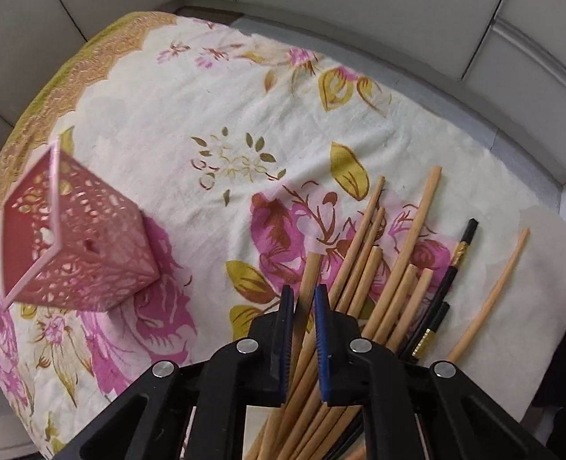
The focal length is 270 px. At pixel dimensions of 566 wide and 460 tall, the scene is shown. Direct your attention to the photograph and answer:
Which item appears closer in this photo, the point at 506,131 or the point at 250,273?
the point at 250,273

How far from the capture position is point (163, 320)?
0.575 ft

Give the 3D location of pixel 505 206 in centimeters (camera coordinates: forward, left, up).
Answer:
(16.1, -17.5, 1.8)

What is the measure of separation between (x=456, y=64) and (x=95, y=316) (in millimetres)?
749

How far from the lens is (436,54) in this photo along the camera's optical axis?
451 millimetres

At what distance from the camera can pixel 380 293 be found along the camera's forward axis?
0.163 meters

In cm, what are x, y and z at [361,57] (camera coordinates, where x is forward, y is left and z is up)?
(62.9, -21.0, 48.8)

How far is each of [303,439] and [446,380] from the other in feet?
0.415

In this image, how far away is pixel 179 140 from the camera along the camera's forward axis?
0.218 metres

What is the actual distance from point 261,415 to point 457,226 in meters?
0.188

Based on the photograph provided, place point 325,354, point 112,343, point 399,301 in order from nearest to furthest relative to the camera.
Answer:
point 325,354 < point 399,301 < point 112,343

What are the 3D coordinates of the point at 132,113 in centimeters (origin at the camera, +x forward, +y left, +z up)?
(23.8, 16.3, 12.2)

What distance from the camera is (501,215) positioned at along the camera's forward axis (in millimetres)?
160

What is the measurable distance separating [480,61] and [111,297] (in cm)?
71.1

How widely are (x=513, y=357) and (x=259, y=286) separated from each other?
198 millimetres

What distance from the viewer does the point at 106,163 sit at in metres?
0.224

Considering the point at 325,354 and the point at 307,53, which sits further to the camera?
the point at 307,53

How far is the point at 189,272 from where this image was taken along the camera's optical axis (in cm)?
18.3

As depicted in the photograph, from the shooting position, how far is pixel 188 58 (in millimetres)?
253

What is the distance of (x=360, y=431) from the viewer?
13.5 cm

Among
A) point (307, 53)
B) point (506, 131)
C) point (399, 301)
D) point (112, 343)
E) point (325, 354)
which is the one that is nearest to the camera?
point (325, 354)

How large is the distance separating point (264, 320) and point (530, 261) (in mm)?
206

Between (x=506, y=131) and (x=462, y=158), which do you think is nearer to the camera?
(x=462, y=158)
